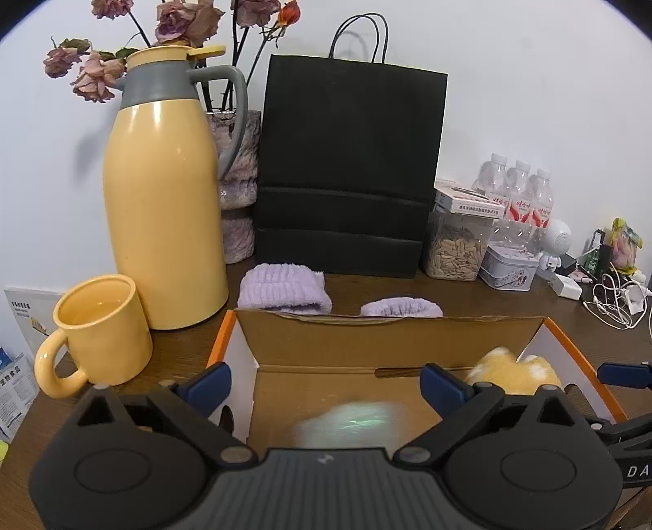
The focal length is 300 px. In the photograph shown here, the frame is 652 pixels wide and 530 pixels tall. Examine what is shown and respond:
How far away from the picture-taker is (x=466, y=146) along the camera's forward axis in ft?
1.566

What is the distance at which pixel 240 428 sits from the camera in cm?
20.5

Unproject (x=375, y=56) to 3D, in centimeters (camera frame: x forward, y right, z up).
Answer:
(39.4, 8.2, 40.4)

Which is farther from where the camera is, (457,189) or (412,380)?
(457,189)

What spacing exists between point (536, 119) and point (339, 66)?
43.0 centimetres

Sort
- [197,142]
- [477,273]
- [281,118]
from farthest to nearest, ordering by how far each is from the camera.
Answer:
1. [477,273]
2. [281,118]
3. [197,142]

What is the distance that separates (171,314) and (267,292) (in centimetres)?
11.3

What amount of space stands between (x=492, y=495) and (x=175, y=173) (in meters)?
0.314

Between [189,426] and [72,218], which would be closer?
[189,426]

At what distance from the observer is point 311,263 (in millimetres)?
467

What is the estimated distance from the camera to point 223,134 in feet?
1.159

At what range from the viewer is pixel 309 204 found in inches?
16.76

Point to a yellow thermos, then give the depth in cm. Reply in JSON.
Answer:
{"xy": [163, 204], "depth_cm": 25.5}

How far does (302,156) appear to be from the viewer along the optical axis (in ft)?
1.284

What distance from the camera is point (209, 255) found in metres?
0.322

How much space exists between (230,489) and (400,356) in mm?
254

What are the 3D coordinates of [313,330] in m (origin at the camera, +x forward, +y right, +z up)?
(0.262, -0.011, -0.031)

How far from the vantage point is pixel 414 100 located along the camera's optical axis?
0.343m
